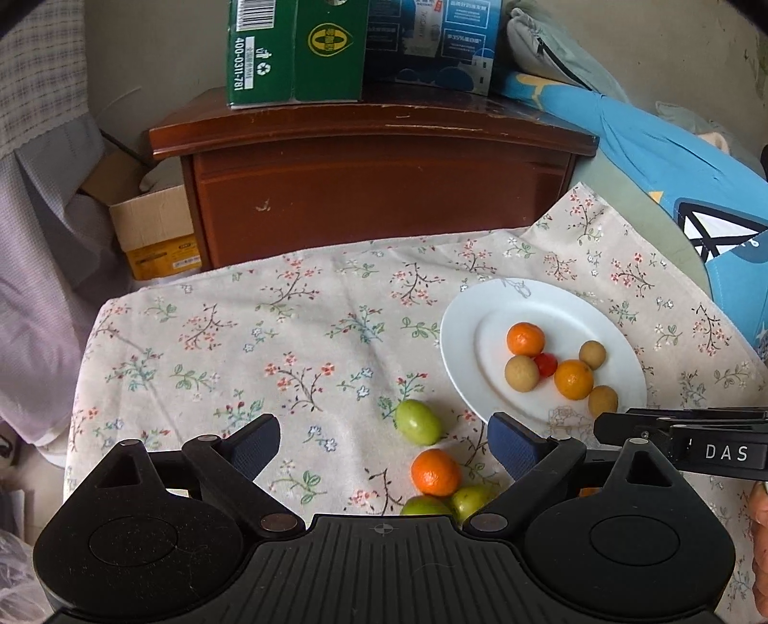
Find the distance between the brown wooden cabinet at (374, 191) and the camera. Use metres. The camera is separated from the brown wooden cabinet at (374, 191) by 0.344 m.
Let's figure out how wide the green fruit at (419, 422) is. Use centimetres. The real width of the green fruit at (419, 422) is roughly 2.5 cm.
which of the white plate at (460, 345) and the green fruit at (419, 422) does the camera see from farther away Between the white plate at (460, 345) and the green fruit at (419, 422), the object deeper in the scene is the white plate.
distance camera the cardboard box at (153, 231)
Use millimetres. The estimated depth of the cardboard box at (153, 231) from the camera is 393 mm.
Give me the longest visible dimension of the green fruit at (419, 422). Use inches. At its longest, the green fruit at (419, 422) measures roughly 1.4 in.
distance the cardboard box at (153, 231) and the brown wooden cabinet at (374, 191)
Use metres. A string stretched from the cardboard box at (153, 231) to the brown wooden cabinet at (374, 191) would measure 0.302 m.
